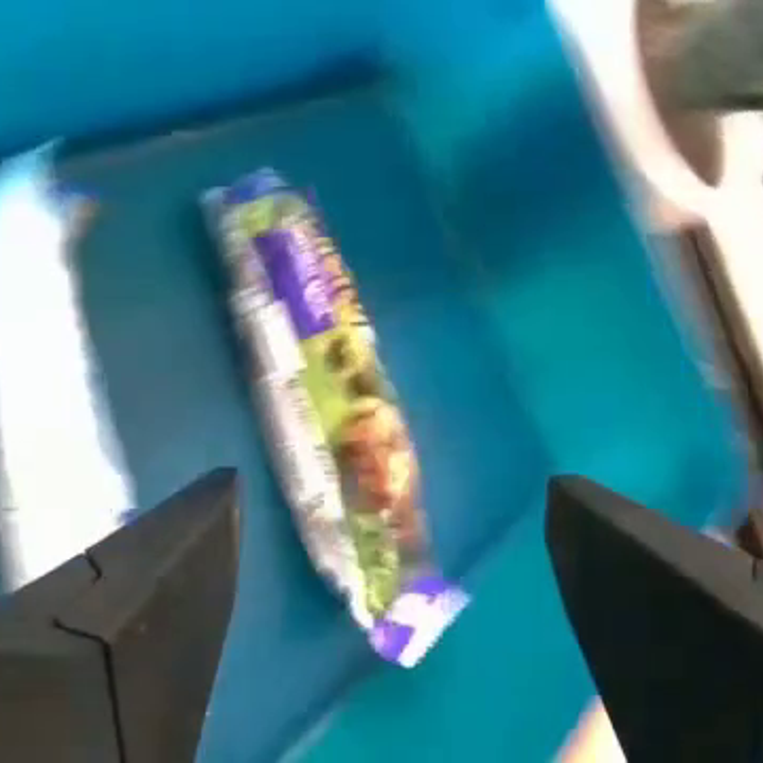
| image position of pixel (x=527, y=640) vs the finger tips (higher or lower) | lower |
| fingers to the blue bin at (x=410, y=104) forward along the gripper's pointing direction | 17.6 centimetres |
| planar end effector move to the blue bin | right: 1.3 centimetres; up: 6.7 centimetres |
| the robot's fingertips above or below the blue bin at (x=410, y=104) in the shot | below |
